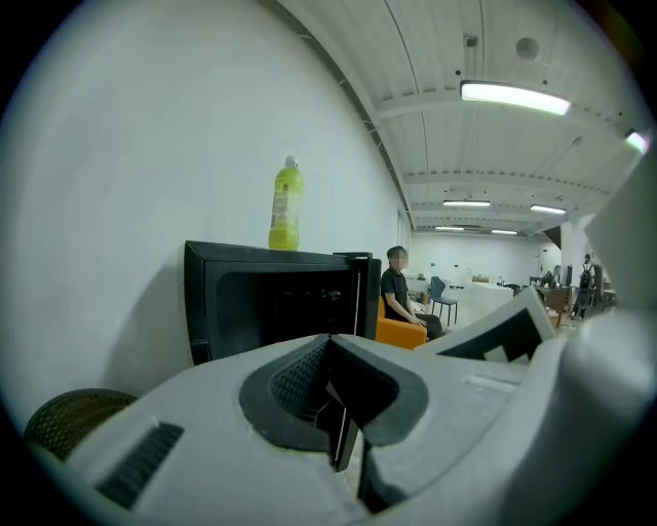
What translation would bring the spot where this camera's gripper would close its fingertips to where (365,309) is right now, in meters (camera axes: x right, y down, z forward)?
(0.088, 0.074, 0.276)

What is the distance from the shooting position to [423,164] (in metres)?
2.39

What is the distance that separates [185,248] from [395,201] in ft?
11.99

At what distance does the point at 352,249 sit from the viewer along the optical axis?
1.38 metres

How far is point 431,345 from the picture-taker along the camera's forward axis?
0.204 feet

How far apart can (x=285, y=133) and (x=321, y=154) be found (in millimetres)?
318

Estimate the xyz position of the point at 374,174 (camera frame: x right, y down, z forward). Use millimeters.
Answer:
(584, -1118, 1806)

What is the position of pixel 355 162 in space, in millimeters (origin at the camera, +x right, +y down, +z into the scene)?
(258, -943, 1336)

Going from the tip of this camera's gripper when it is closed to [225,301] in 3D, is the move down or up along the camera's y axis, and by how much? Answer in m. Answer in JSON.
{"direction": "down", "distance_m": 0.072}

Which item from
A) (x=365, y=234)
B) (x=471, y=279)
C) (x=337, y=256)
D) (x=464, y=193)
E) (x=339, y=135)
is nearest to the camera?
(x=337, y=256)

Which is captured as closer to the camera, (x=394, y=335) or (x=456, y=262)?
(x=394, y=335)

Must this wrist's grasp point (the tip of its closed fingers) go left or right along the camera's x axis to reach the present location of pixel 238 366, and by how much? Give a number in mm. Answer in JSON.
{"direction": "left", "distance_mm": 53}

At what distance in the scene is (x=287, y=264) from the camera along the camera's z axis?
229 mm

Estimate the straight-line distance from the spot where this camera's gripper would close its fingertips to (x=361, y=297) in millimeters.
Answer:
302

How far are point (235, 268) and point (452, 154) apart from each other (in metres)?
3.33

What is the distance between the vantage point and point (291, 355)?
0.08 m

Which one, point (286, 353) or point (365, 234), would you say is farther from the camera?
point (365, 234)

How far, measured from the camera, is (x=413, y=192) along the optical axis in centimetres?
358.6

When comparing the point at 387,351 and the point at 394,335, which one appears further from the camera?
the point at 394,335

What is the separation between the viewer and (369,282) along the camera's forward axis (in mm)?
383

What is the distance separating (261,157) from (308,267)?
0.59 m

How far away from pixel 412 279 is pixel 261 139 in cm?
317.1

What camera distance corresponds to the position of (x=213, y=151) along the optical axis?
38.9cm

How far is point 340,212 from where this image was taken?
3.757 ft

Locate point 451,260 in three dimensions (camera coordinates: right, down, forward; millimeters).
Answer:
(4366, -13, 4705)

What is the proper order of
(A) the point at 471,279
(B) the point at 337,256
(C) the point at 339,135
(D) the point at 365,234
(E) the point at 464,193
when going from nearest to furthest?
(B) the point at 337,256
(C) the point at 339,135
(D) the point at 365,234
(E) the point at 464,193
(A) the point at 471,279

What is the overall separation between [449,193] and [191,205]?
15.697 ft
